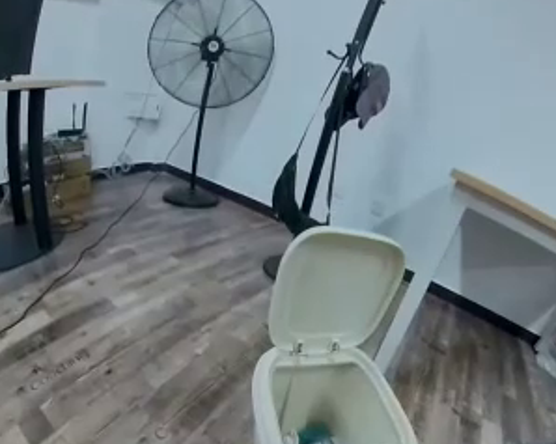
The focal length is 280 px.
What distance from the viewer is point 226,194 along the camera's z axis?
268.1cm

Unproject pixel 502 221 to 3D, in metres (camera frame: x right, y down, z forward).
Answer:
(0.570, -0.037, 0.602)

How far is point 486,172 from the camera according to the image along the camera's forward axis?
1473 mm

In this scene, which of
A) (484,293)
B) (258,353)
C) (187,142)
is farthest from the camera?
(187,142)

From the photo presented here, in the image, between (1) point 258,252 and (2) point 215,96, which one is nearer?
(1) point 258,252

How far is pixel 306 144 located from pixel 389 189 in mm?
678

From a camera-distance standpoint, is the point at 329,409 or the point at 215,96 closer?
the point at 329,409

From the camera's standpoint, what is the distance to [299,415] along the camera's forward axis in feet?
1.828

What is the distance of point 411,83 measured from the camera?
168.6cm

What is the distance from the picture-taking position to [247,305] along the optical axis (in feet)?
4.233

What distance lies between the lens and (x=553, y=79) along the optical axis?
3.852ft

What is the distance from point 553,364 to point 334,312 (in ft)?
5.875

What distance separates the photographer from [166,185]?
275.3 cm

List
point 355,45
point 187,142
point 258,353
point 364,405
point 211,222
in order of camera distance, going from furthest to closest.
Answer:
1. point 187,142
2. point 211,222
3. point 355,45
4. point 258,353
5. point 364,405

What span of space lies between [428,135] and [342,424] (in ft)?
5.652

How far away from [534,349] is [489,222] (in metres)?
0.980

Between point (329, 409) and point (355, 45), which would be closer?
point (329, 409)

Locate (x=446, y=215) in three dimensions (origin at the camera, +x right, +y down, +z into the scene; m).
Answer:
(0.449, -0.039, 0.699)

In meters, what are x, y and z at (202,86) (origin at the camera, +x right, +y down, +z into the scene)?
(-0.597, -1.023, 2.276)

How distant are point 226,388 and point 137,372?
0.305 meters

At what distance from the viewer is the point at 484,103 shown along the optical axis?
4.722 feet

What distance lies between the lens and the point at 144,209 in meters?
2.149

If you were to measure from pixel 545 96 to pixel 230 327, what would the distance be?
6.870 ft
